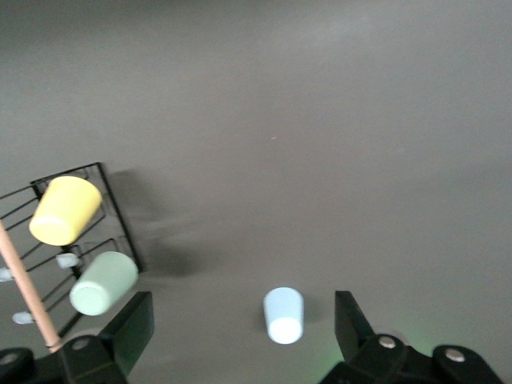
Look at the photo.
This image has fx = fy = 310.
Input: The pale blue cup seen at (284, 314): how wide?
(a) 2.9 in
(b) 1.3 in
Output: a
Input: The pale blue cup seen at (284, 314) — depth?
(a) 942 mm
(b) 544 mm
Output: b
